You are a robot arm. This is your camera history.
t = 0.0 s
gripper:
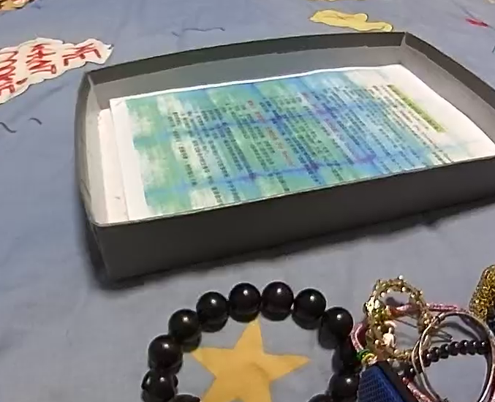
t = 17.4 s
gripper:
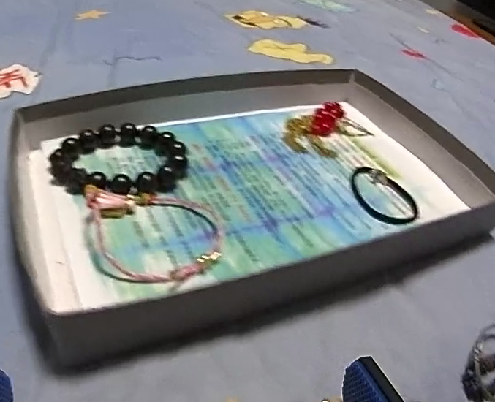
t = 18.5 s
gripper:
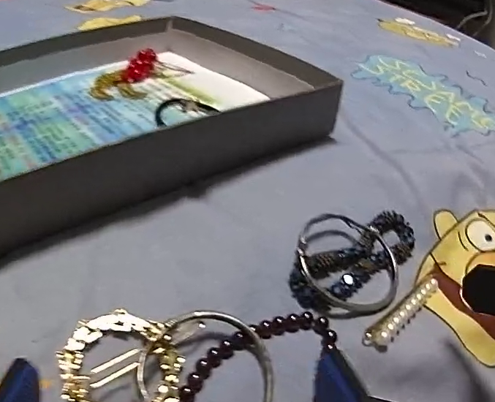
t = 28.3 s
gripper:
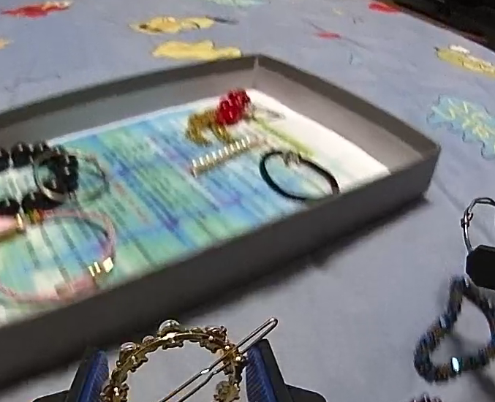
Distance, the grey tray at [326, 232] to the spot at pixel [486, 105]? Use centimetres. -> 37.1
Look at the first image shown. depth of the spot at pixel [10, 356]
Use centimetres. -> 17.2
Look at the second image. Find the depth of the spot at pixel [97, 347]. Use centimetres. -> 16.7
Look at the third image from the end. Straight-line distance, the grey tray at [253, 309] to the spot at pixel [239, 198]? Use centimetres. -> 9.5
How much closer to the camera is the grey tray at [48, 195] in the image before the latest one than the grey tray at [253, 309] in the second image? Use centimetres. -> 3.4
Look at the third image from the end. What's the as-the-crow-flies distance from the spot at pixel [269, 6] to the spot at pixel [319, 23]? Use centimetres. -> 9.3
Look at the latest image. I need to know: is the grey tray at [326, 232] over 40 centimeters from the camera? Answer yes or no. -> No
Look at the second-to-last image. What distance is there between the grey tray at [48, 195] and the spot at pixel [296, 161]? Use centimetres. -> 13.5
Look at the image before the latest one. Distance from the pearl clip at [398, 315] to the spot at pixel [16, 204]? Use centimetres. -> 15.8
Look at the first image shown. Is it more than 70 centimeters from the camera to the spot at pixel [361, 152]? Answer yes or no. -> No
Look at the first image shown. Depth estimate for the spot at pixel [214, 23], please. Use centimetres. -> 48.9
